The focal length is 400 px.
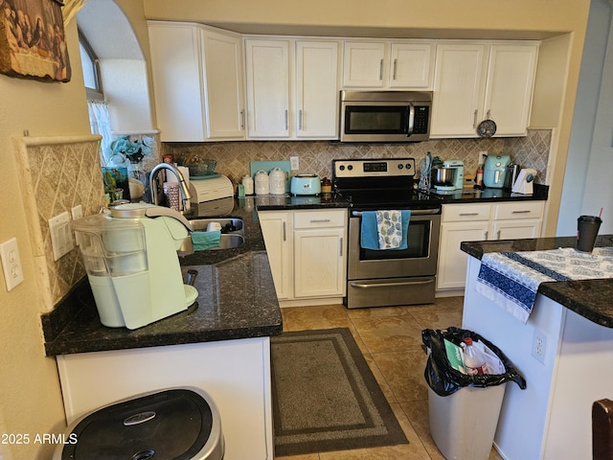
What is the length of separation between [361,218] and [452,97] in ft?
4.46

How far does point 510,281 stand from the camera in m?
1.65

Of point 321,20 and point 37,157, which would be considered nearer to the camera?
point 37,157

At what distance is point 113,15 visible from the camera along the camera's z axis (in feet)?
7.64

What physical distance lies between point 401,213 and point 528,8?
6.05ft

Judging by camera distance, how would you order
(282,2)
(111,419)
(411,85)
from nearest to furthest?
1. (111,419)
2. (282,2)
3. (411,85)

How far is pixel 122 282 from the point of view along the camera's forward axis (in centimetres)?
115

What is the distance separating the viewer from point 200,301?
1.41m

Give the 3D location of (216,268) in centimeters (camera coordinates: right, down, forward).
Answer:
(-39, 17, 175)

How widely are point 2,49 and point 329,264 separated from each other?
2.64 meters

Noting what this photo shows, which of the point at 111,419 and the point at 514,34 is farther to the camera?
the point at 514,34

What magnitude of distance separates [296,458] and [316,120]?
2.48 metres

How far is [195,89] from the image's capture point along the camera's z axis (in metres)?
2.95

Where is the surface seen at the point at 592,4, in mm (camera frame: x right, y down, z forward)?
(2912, -2297, 4059)

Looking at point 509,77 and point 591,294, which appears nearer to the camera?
point 591,294

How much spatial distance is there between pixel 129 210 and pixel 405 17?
2.64 m

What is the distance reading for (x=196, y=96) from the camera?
2965 mm

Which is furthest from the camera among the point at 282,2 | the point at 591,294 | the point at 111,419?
the point at 282,2

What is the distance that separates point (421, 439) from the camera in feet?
6.52

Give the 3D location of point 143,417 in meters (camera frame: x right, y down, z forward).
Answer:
(-0.44, 0.50, 1.07)

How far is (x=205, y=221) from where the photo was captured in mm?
2707

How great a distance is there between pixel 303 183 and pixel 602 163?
3.25 m

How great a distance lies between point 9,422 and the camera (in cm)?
93
